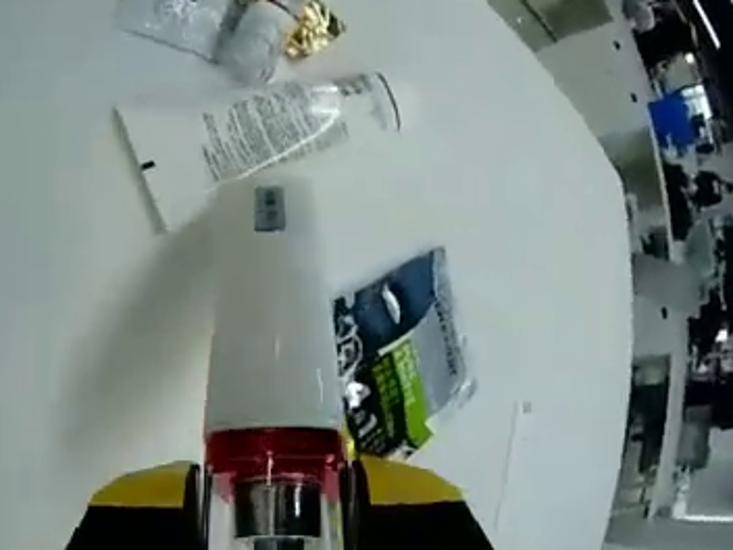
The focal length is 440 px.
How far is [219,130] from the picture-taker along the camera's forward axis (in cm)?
20.2

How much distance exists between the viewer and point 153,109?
0.180 m

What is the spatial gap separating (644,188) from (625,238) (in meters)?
1.758

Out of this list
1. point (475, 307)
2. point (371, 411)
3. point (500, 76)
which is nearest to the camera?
point (371, 411)

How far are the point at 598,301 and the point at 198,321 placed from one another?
629 mm

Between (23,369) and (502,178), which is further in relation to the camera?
(502,178)

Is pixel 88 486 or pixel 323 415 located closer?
pixel 323 415

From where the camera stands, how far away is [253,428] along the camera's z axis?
0.352 feet

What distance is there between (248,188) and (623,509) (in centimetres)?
298.1

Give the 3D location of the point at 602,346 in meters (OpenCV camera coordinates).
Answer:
(0.389, 0.114, 0.638)

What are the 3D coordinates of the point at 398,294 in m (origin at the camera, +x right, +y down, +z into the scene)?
(0.021, 0.012, 0.281)

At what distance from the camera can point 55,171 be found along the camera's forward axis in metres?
0.146

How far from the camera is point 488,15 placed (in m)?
0.486

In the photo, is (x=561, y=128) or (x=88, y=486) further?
(x=561, y=128)

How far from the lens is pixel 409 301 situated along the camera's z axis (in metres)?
0.287

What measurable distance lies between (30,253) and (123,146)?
0.064m

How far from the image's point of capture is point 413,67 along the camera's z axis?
334 mm

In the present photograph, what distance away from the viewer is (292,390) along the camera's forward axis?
0.382 ft

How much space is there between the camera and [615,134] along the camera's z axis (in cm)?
204.1

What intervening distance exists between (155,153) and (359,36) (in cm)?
19.0

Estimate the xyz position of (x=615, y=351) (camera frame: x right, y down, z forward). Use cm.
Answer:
(46.1, 13.5, 70.7)

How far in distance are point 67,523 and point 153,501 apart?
0.113 metres

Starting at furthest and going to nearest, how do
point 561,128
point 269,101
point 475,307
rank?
point 561,128, point 475,307, point 269,101
